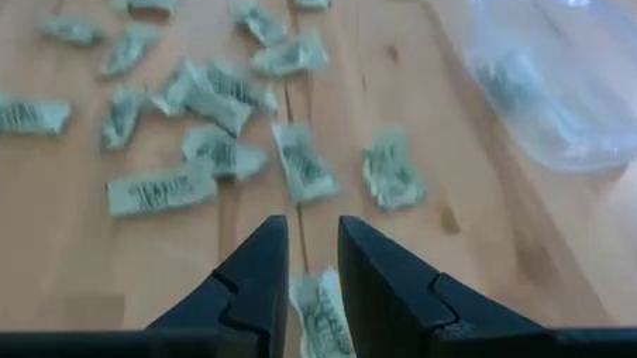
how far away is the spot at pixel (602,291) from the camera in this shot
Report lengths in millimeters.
Around 243 mm.

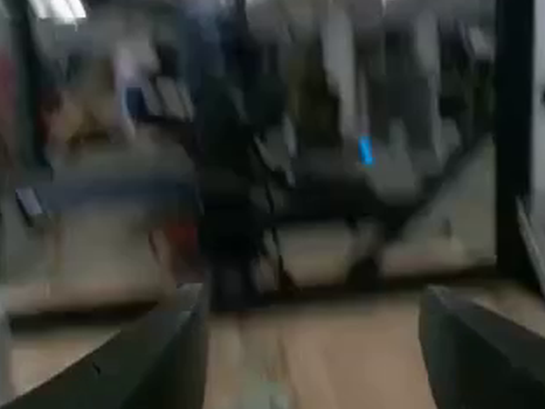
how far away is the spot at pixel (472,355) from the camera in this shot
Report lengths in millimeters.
Around 84 mm.

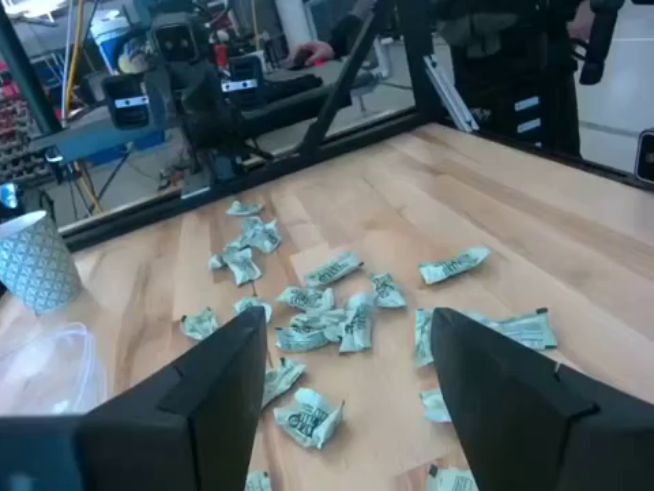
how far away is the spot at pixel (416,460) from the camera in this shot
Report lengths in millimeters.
Around 205 mm.

